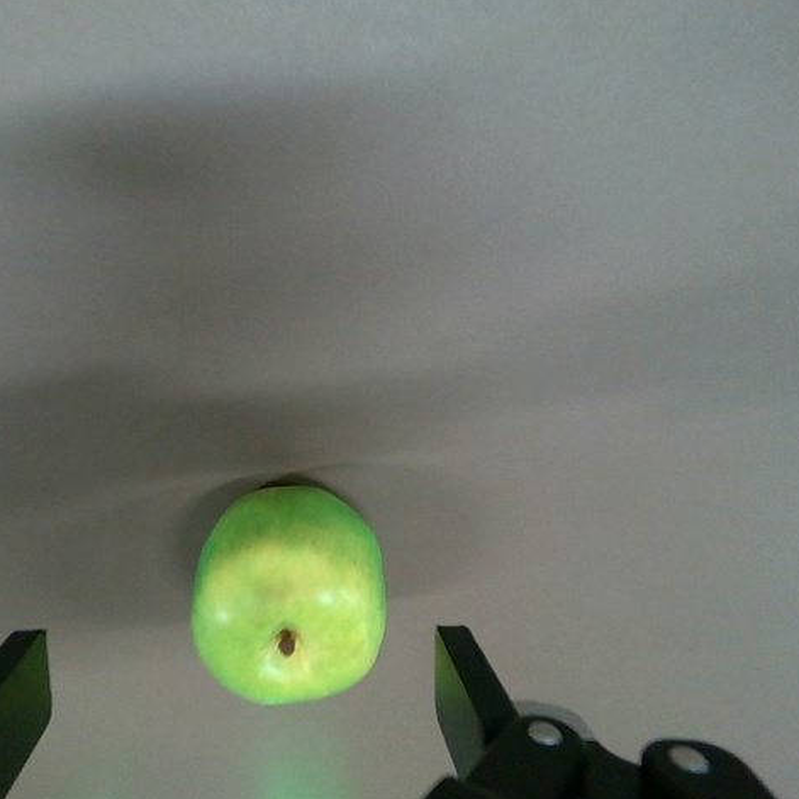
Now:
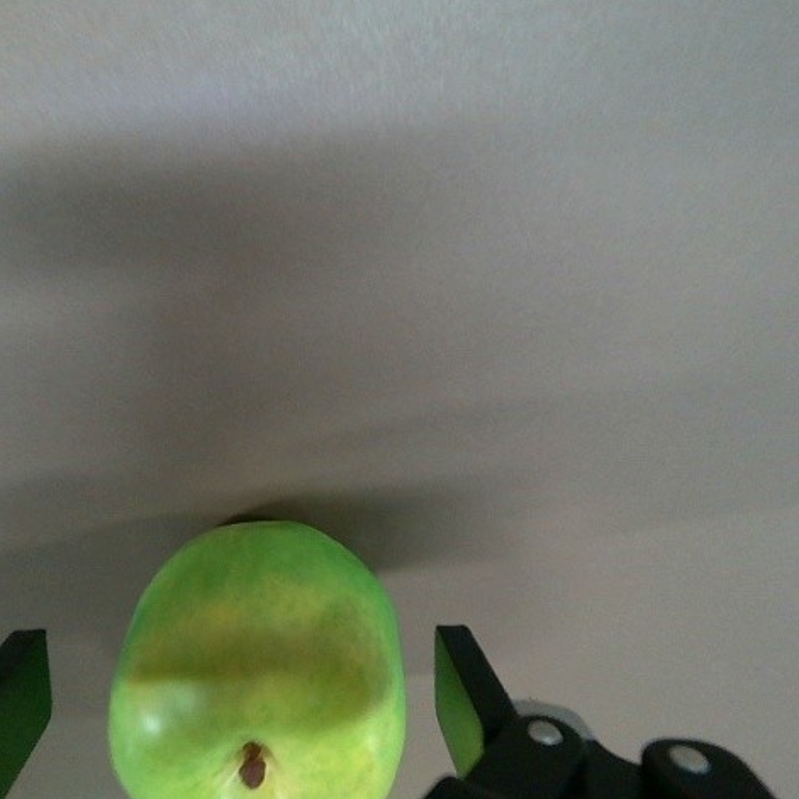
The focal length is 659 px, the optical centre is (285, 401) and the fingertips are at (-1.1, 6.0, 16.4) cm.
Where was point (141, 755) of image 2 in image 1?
[217, 633]
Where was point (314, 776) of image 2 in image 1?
[327, 647]
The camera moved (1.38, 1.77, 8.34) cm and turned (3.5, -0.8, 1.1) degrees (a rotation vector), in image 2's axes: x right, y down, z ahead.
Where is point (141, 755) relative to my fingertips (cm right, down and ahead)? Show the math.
In image 1: (217, 633)
Lens distortion: small
With the camera's turn undone = (217, 633) rotated by (-3.5, 0.8, -1.1) degrees = (230, 680)
Shift in x = 230 - 141 = 89 px
Pixels from centre = 230 - 285 = -55 px
Depth = (focal length × move right - pixels from centre × move ahead) / shift = (659 × 1.38 - (-55) × 8.34) / 89 = (909.42 - (-458.7)) / 89 = 1368.12 / 89 = 15.4 cm
Right of the camera = (x - centre x) × depth / focal length = (141 - 285) × 15.4 / 659 = -3.4 cm
Down from the camera = (y - centre y) × depth / focal length = (755 - 401) × 15.4 / 659 = 8.3 cm
Offset = (right, down, depth) - fingertips = (-3.4, 8.3, 15.4) - (-1.1, 6.0, 16.4) = (-2.3, 2.3, -1.0) cm
Between the fingers? no
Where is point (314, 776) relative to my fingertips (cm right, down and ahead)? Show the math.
In image 1: (327, 647)
Lens distortion: small
With the camera's turn undone = (327, 647) rotated by (-3.5, 0.8, -1.1) degrees = (343, 693)
Shift in y = 693 - 776 = -83 px
Pixels from centre = 693 - 401 = 292 px
Depth = (focal length × move down - pixels from centre × move ahead) / shift = (659 × 1.77 - 292 × 8.34) / (-83) = (1166.43 - 2435.28) / (-83) = -1268.85 / (-83) = 15.3 cm
Right of the camera = (x - centre x) × depth / focal length = (314 - 285) × 15.3 / 659 = 0.7 cm
Down from the camera = (y - centre y) × depth / focal length = (776 - 401) × 15.3 / 659 = 8.7 cm
Offset = (right, down, depth) - fingertips = (0.7, 8.7, 15.3) - (-1.1, 6.0, 16.4) = (1.8, 2.7, -1.1) cm
Between the fingers? no
